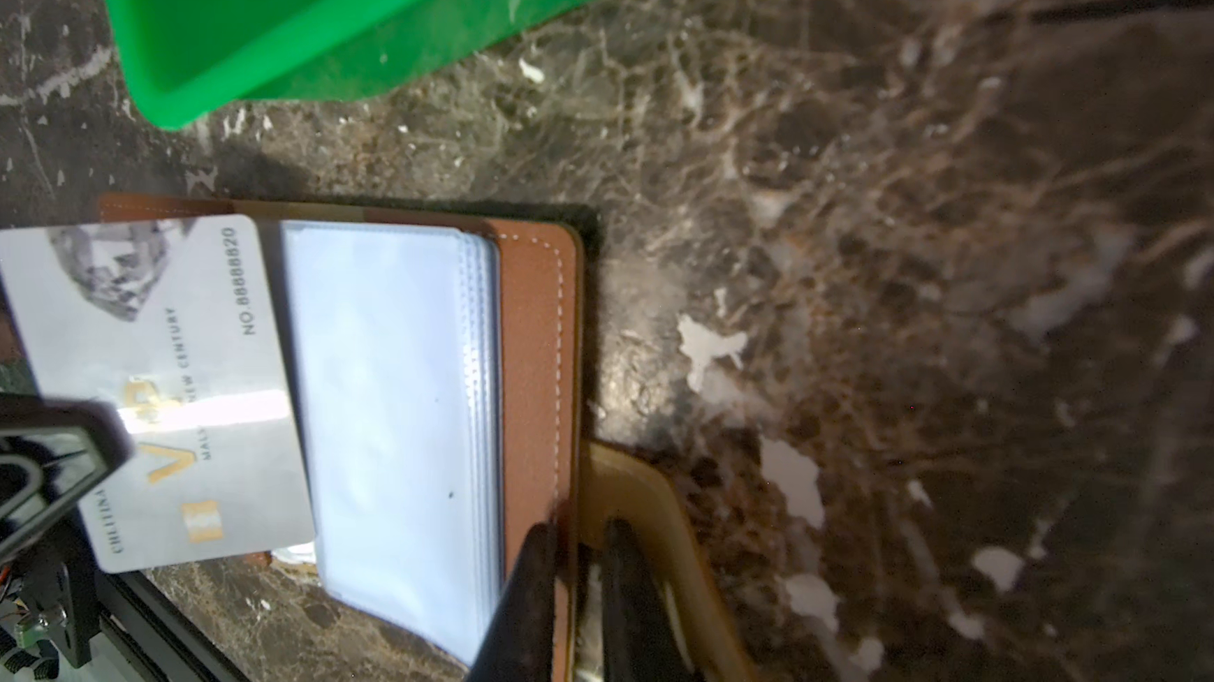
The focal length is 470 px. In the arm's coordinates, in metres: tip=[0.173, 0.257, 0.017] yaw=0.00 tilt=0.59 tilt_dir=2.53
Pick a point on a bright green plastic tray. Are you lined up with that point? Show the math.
Bright green plastic tray: at (228, 28)
Where the gripper would land: (574, 542)
Error right in the picture ≈ -0.060 m
Error up in the picture ≈ 0.095 m
Picture right, in the arm's axes = (cos(yaw), sin(yaw)) = (cos(0.00), sin(0.00)) = (1.000, 0.000)
Picture up, in the arm's axes = (-sin(yaw), cos(yaw)) = (0.000, 1.000)
Move = error right · picture right + error up · picture up = -0.060 · (1.000, 0.000) + 0.095 · (0.000, 1.000) = (-0.060, 0.095) m
Target = tip + move = (0.173, 0.257) + (-0.060, 0.095) = (0.113, 0.352) m
Length of the move = √((-0.060)² + 0.095²) = 0.112 m
Lined up (within 0.02 m)? 0.112 ≥ 0.02, so no
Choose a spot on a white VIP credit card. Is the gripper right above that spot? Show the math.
White VIP credit card: at (140, 302)
Where the gripper would land: (574, 542)
Error right in the picture ≈ -0.098 m
Error up in the picture ≈ 0.043 m
Picture right, in the arm's axes = (cos(yaw), sin(yaw)) = (cos(0.00), sin(0.00)) = (1.000, 0.000)
Picture up, in the arm's axes = (-sin(yaw), cos(yaw)) = (0.000, 1.000)
Move = error right · picture right + error up · picture up = -0.098 · (1.000, 0.000) + 0.043 · (0.000, 1.000) = (-0.098, 0.043) m
Target = tip + move = (0.173, 0.257) + (-0.098, 0.043) = (0.075, 0.300) m
Length of the move = √((-0.098)² + 0.043²) = 0.107 m
Lined up (within 0.02 m)? 0.107 ≥ 0.02, so no
